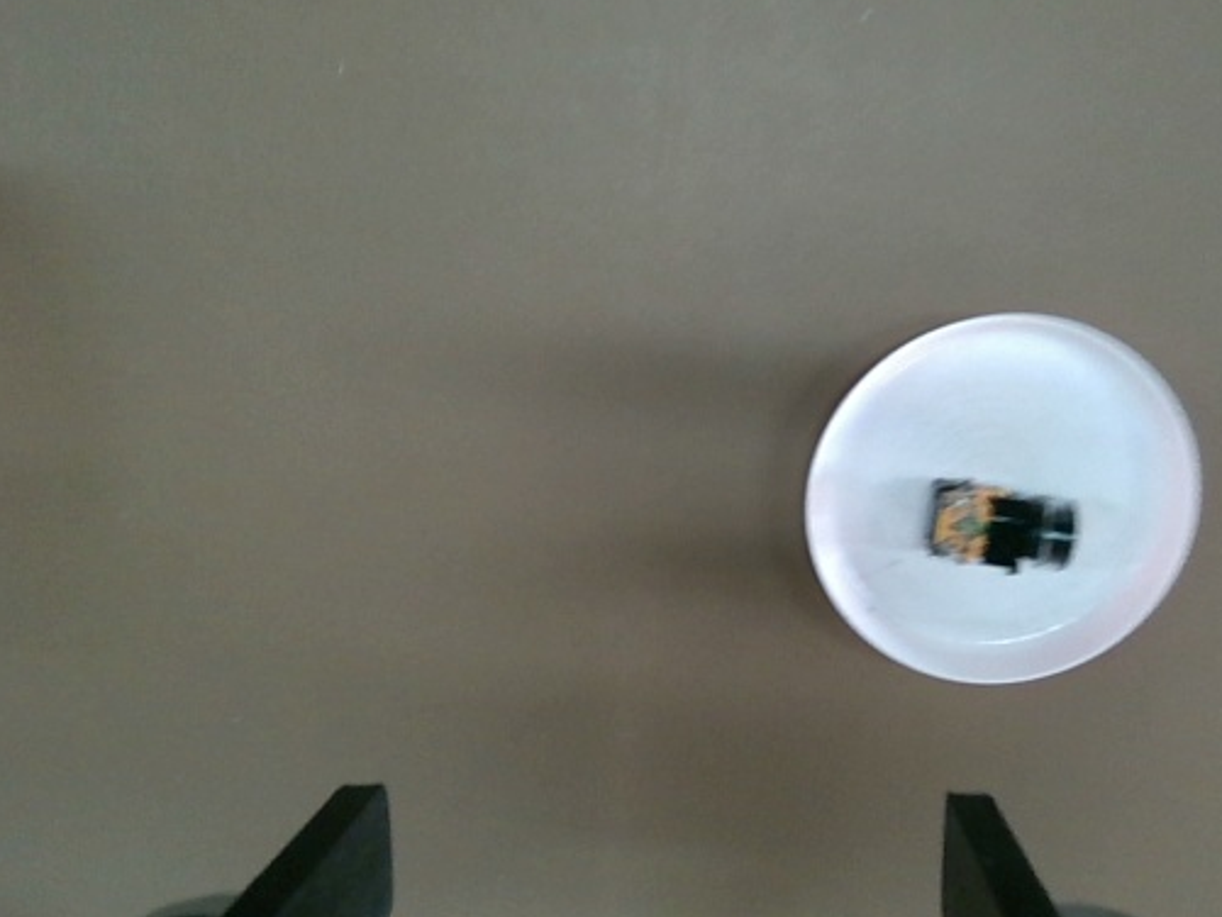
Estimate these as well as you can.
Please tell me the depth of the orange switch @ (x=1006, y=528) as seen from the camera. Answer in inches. 17.4 inches
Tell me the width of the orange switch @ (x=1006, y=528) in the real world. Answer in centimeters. 3.7 centimeters
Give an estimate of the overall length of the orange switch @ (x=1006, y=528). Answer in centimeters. 6.6 centimeters
